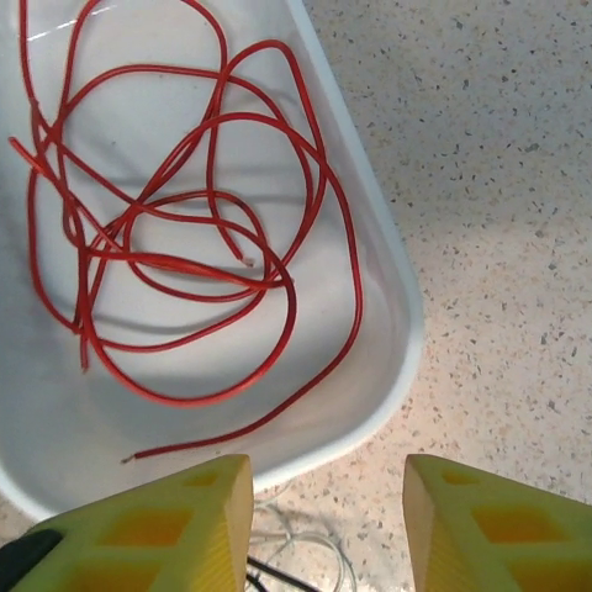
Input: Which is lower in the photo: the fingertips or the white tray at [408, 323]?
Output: the fingertips
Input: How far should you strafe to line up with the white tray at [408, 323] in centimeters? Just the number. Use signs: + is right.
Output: 2.9
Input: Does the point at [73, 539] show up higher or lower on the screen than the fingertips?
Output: lower
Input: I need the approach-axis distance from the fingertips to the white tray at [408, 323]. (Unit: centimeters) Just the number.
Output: 8.0
